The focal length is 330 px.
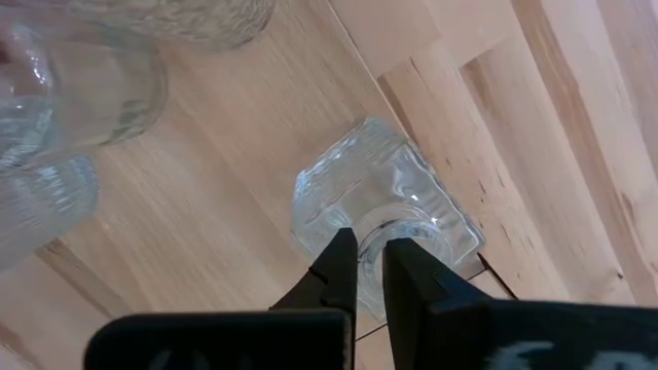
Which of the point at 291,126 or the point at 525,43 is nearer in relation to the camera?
the point at 291,126

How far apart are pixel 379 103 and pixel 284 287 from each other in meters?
0.122

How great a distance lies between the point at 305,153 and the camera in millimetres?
179

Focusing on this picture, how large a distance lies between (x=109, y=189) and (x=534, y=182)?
27.0 cm

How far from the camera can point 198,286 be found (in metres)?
0.203

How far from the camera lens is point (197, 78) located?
6.49 inches

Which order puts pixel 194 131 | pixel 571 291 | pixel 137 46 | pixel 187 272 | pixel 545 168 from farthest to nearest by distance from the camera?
pixel 571 291 → pixel 545 168 → pixel 187 272 → pixel 194 131 → pixel 137 46

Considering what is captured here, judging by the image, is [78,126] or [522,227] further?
[522,227]

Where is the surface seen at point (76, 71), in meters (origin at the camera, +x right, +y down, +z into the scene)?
(-0.079, -0.035, 0.101)

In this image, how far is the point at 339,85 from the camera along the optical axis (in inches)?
6.62

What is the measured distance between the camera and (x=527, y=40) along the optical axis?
8.10 inches

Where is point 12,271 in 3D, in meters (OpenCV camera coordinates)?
(-0.239, 0.063, 0.246)

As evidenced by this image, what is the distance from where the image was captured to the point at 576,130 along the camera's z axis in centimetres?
22.4

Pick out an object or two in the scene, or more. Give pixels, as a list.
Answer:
- square clear vase (386, 210)

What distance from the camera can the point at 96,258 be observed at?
19.5 cm

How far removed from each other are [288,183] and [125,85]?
8.7 centimetres

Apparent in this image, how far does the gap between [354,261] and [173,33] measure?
0.475 ft

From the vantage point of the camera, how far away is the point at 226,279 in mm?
201
